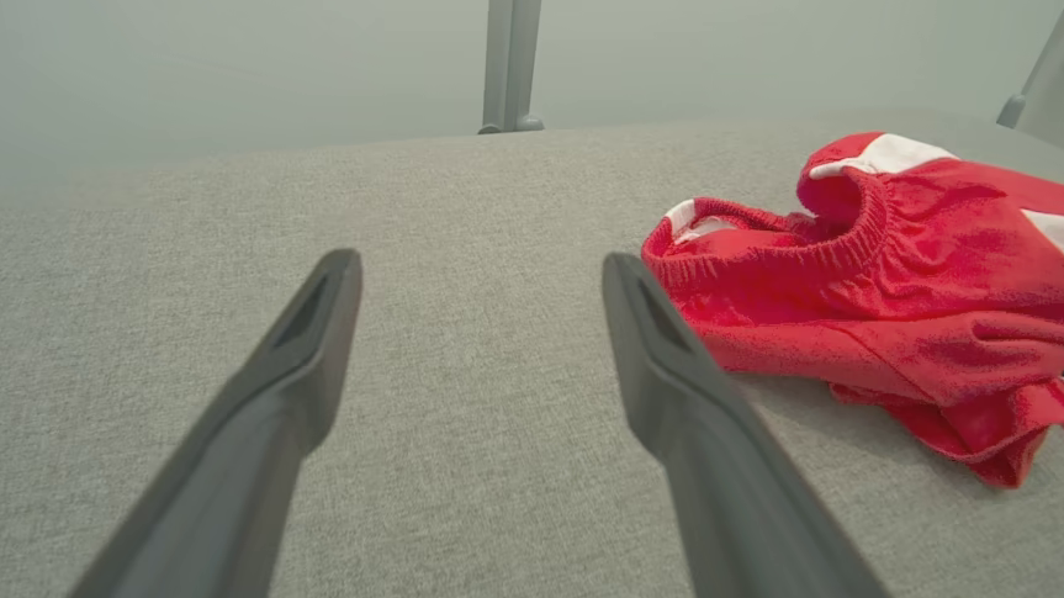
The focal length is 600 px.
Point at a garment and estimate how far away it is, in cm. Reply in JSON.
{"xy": [964, 274], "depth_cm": 22.3}
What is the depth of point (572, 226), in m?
0.345
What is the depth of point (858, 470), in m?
0.222
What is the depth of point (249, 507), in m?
0.066
